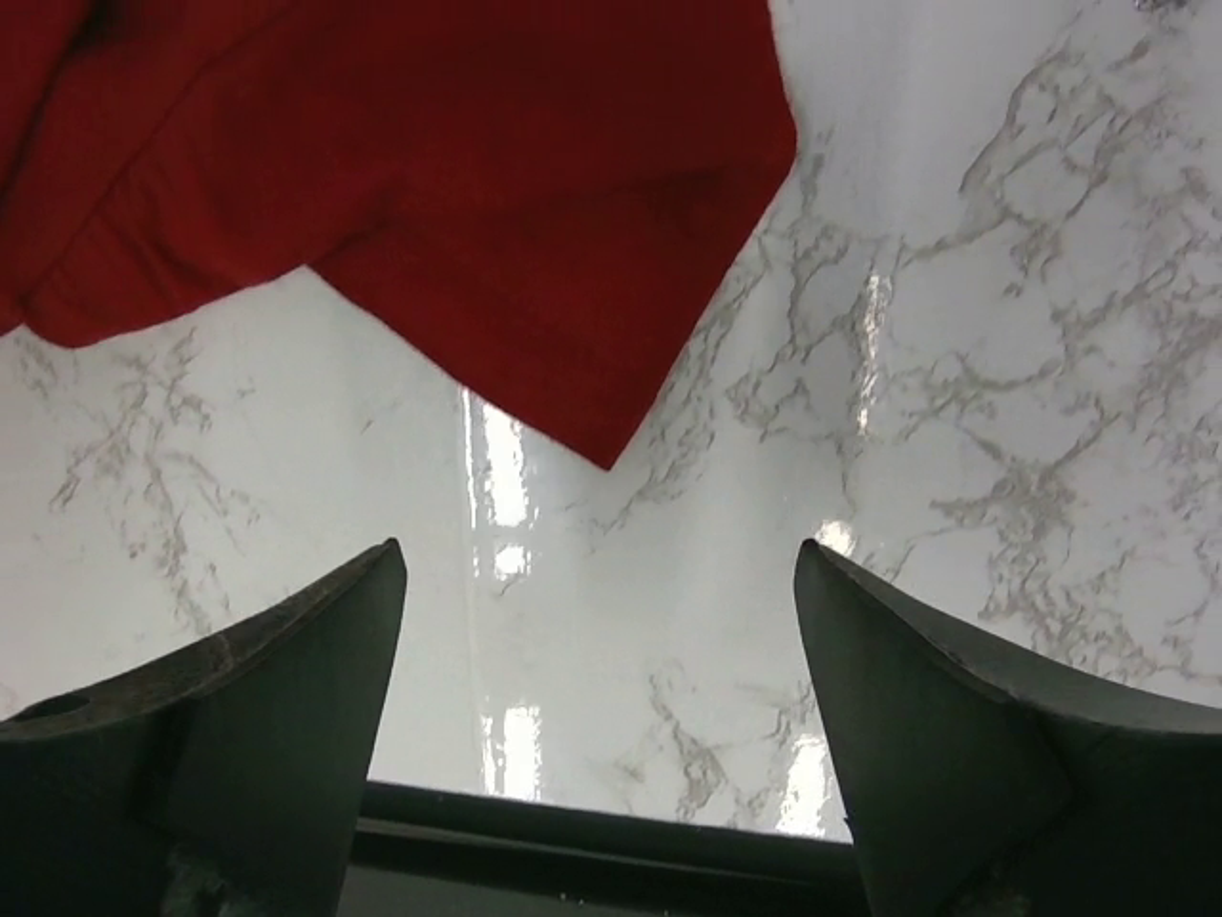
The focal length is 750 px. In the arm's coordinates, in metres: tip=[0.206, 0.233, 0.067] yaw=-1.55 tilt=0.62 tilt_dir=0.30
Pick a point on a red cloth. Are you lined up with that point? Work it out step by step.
Red cloth: pixel (531, 180)
Spot straight below the gripper: (639, 480)
Offset right in the image ≈ -0.022 m
Offset up in the image ≈ 0.075 m
Image right, in the arm's axes = (cos(yaw), sin(yaw)) = (cos(-1.55), sin(-1.55)) = (0.021, -1.000)
Image up, in the arm's axes = (-sin(yaw), cos(yaw)) = (1.000, 0.021)
Move = offset right · image right + offset up · image up = -0.022 · (0.021, -1.000) + 0.075 · (1.000, 0.021) = (0.075, 0.024) m
New position = tip + move = (0.206, 0.233) + (0.075, 0.024) = (0.281, 0.257) m
Distance to move = √(0.075² + 0.024²) = 0.079 m
Lined up (within 0.02 m)? 0.079 ≥ 0.02, so no
